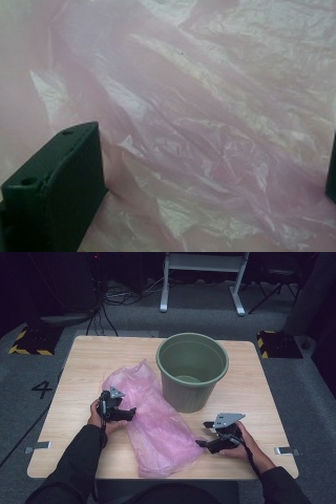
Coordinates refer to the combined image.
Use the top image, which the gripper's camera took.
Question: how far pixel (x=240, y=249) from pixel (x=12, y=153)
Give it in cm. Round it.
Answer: Around 8 centimetres

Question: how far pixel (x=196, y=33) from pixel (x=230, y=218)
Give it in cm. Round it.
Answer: Around 8 centimetres

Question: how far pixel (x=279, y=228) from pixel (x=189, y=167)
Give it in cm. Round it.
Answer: Around 4 centimetres

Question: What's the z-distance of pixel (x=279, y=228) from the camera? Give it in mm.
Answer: Around 105 millimetres

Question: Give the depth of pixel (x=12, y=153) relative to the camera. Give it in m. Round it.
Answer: Around 0.10 metres

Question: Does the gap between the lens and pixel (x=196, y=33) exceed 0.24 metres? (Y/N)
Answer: N

